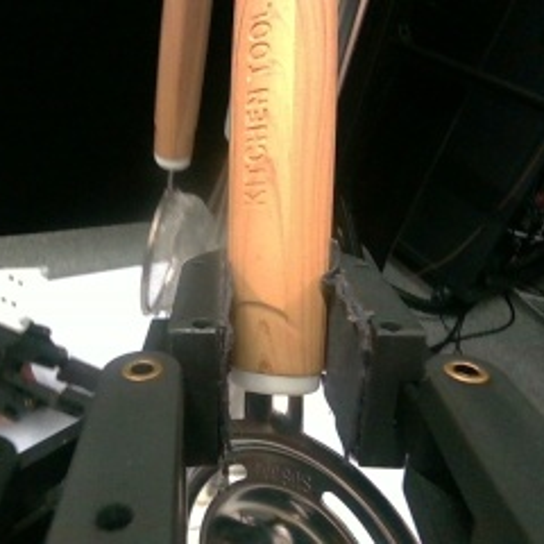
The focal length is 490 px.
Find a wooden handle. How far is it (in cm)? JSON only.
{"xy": [284, 28], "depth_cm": 9.4}
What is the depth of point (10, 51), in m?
1.136
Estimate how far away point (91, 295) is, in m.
0.543
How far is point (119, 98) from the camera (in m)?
1.359
